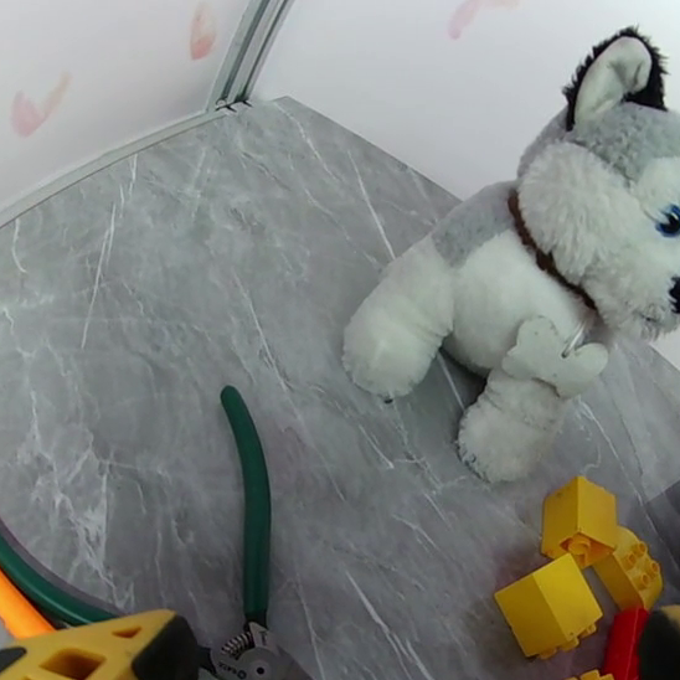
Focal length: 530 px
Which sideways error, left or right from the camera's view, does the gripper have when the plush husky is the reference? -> Left
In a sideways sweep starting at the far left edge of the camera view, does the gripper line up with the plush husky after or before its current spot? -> After
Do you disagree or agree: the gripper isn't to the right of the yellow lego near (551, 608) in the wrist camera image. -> Agree
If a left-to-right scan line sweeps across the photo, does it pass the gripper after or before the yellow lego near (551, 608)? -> Before
